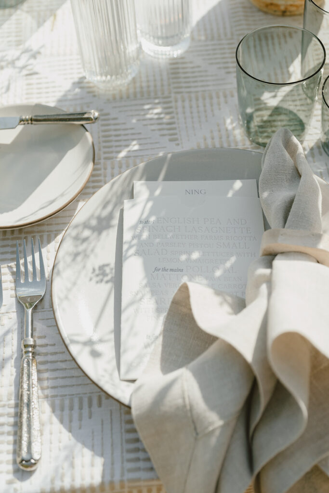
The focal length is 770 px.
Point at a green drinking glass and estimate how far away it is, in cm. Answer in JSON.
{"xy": [278, 81], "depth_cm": 75.6}
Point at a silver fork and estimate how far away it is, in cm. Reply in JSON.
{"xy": [29, 364], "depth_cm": 58.9}
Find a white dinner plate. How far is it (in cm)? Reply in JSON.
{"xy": [102, 259], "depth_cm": 63.3}
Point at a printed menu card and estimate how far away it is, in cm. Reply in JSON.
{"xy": [180, 259], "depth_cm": 62.4}
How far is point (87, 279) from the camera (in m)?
0.62
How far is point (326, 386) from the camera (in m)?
0.52
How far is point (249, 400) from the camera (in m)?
0.52
